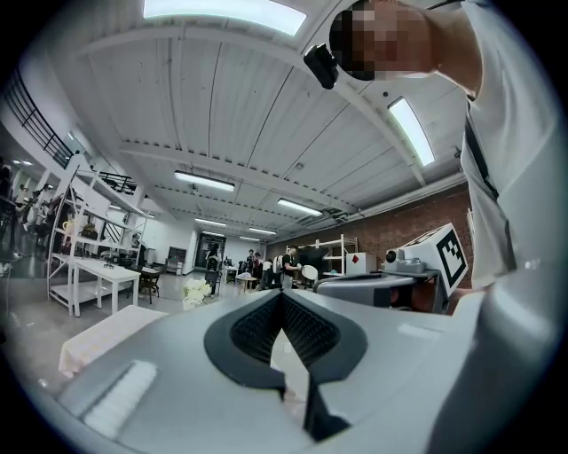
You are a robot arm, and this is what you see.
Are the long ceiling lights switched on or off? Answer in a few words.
Switched on
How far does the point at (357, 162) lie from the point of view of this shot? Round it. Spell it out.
Seven feet.
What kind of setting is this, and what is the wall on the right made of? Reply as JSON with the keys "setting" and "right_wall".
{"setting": "large indoor workspace", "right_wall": "brick"}
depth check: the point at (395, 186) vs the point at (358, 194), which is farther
The point at (358, 194).
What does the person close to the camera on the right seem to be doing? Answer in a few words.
Wearing a head-mounted device and probably handling the gripper
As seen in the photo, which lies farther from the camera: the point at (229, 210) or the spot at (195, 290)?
The point at (229, 210).
